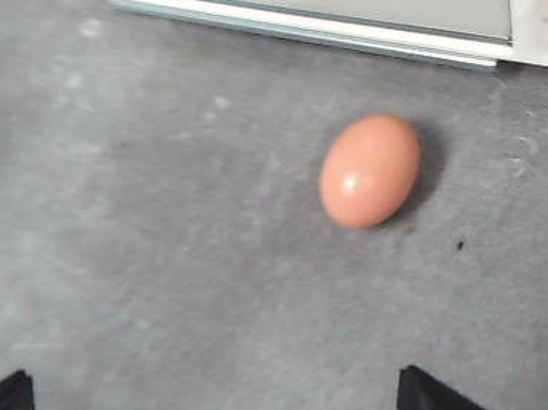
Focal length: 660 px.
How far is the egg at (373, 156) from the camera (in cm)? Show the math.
Real size ≈ 5.8 cm
Opposite edges: (351, 226), (388, 113)
Apparent size = √((388 − 351)² + (226 − 113)²) = 119 px
Depth = focal length × real size / apparent size = 660 × 5.8 / 119 = 32.2 cm
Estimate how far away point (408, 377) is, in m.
0.118
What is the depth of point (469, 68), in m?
0.331
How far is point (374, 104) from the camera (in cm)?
36.3
